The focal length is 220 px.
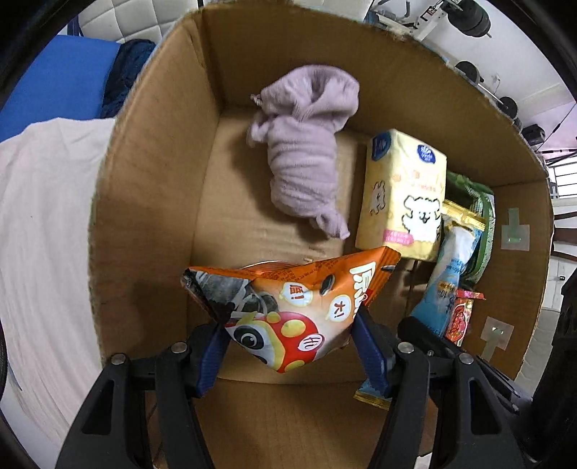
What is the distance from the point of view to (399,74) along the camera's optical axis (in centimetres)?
10.1

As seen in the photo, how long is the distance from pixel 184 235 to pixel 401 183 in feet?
0.52

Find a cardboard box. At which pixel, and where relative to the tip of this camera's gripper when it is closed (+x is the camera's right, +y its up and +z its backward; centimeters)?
(152, 180), offset (-7.3, 6.8, 3.4)

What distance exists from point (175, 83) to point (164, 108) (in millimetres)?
17

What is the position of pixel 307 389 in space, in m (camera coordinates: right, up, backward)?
(0.014, -0.131, -0.171)

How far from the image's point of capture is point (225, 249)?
0.17 metres

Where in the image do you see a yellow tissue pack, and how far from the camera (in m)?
(404, 195), 0.138 m

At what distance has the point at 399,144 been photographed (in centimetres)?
13.5

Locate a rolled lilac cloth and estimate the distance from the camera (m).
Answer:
(307, 152), 0.139 m

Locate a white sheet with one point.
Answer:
(43,235)

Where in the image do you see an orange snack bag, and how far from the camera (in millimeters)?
(289, 307), 84 millimeters

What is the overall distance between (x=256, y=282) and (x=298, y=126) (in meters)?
0.11

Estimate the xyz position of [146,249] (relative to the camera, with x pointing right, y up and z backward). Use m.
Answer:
(-0.079, -0.002, -0.102)

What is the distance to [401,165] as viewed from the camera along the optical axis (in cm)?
13.6

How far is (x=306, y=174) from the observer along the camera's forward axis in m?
0.14

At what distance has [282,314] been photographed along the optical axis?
0.08 meters

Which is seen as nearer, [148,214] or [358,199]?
[148,214]

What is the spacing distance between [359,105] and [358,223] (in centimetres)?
9.7

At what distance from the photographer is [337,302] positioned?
8.8cm

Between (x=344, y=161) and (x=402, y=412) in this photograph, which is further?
(x=344, y=161)

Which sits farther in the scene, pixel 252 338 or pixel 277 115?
pixel 277 115

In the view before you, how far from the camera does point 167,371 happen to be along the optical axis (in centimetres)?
5.7
